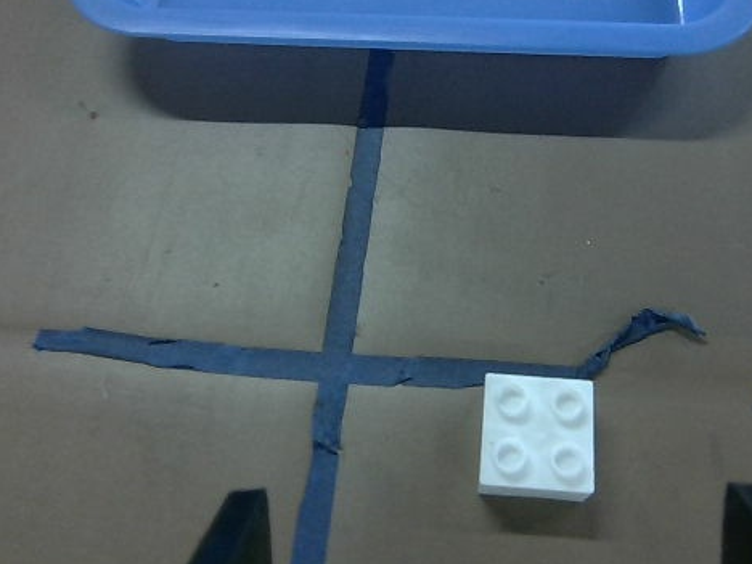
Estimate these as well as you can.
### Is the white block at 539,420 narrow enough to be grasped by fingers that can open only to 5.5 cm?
Yes.

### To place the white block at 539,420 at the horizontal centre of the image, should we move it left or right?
Left.

